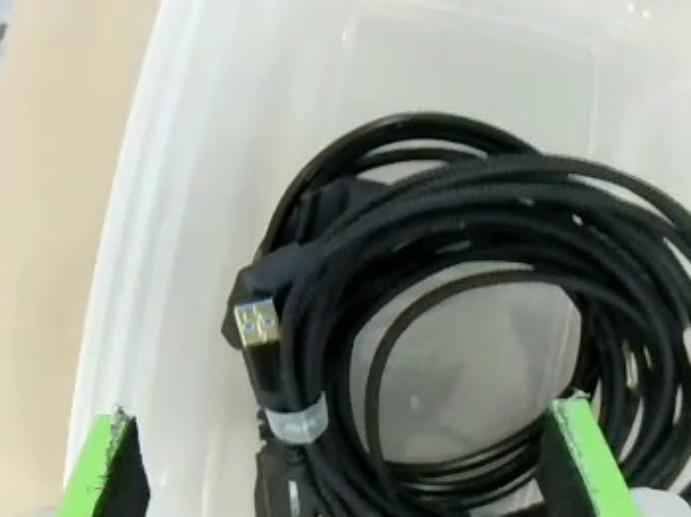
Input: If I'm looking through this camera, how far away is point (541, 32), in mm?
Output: 309 millimeters
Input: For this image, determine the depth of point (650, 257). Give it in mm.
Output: 231 millimeters
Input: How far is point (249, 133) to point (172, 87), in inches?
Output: 4.1 inches
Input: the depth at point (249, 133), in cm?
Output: 30.4 centimeters
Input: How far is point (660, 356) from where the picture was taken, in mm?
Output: 232 millimeters
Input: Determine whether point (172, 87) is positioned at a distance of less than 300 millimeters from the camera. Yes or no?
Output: Yes
